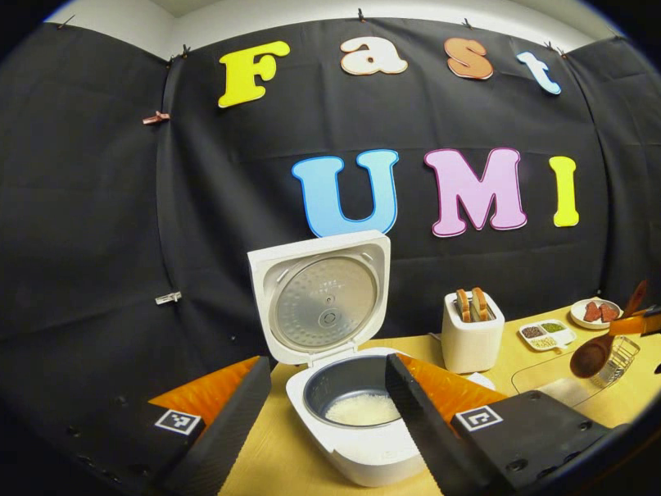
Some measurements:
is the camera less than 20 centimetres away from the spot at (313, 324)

no

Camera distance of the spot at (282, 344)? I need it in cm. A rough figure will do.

39 centimetres

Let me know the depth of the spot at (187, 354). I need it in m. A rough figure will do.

0.80 metres

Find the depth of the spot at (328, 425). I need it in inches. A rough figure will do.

11 inches

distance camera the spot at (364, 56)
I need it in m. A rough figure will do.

0.70 metres

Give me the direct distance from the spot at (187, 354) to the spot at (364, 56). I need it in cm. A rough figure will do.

140 centimetres

